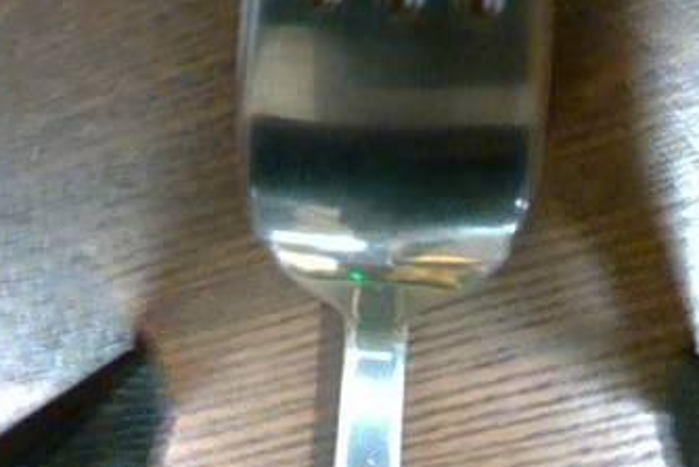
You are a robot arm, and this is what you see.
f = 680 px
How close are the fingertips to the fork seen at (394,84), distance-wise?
About 5.2 centimetres.

